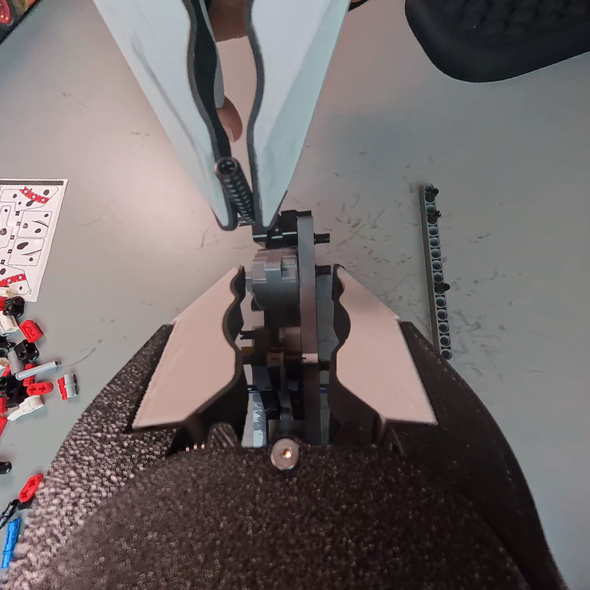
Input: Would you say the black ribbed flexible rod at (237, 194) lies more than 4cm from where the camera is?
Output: yes
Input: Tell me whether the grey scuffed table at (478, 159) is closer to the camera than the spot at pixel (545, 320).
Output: no
